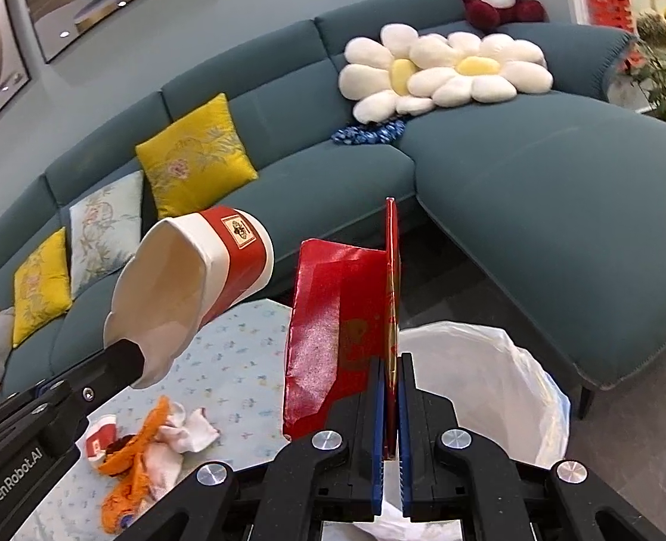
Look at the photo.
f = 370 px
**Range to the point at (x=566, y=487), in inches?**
2.2

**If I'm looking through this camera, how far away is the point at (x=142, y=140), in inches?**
53.9

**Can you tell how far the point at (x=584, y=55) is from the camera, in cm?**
92.9

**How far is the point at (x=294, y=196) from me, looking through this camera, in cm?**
104.0

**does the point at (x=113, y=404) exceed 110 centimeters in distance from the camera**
No

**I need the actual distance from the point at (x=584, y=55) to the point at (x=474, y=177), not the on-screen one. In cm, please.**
81.7

